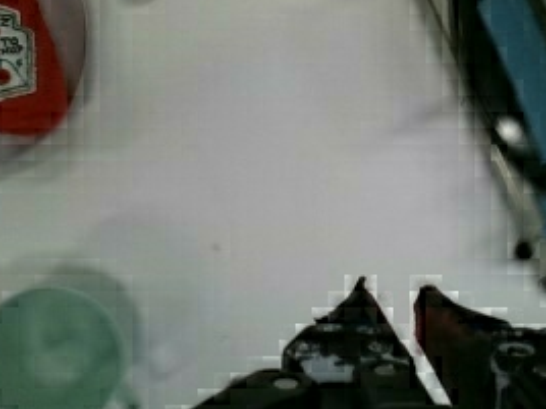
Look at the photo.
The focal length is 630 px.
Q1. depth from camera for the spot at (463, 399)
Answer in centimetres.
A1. 12.8 cm or so.

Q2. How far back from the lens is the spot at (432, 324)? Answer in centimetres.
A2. Depth: 15.2 cm.

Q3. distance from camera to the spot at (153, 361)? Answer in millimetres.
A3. It's roughly 538 mm from the lens.

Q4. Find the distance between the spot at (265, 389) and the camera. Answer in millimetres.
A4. The camera is 104 mm from the spot at (265, 389).

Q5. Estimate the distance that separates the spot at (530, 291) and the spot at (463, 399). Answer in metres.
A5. Somewhere around 0.459 m.

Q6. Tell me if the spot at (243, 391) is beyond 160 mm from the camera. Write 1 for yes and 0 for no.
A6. 0

